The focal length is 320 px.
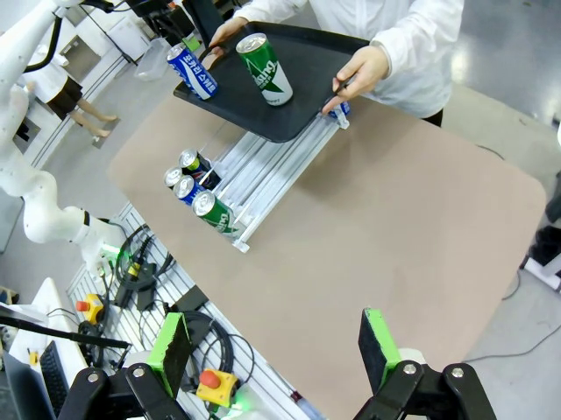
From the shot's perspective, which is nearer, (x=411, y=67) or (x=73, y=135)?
(x=411, y=67)

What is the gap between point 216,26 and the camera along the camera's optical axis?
7.642ft

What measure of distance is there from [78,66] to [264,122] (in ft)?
13.725

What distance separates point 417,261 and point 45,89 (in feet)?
10.317

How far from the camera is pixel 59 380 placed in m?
0.803

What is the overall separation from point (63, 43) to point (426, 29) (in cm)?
431.2

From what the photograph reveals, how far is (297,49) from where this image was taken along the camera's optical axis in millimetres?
632

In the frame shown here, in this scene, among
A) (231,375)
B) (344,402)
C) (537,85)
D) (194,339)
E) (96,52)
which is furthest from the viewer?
(96,52)

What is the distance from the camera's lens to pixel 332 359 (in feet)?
1.691

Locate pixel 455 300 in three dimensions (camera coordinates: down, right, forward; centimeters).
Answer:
(14.1, 29.8, 47.6)

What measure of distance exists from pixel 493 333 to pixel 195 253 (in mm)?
1282

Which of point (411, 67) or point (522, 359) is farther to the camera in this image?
point (522, 359)

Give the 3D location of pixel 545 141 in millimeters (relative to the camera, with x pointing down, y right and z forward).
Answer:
(-433, 1484, 1303)

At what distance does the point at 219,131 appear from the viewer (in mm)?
869

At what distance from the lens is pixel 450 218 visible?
21.12 inches

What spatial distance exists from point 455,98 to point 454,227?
1.520 m

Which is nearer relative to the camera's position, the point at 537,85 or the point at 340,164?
the point at 340,164

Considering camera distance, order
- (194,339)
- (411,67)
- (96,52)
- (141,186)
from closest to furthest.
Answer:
(411,67) < (194,339) < (141,186) < (96,52)

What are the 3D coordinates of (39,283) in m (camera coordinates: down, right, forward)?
(0.662, -2.432, 2.511)

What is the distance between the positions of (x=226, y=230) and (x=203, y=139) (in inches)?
14.48

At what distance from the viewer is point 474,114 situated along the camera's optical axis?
5.053 ft

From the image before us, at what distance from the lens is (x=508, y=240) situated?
1.557 feet

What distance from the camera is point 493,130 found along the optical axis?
1.456 m
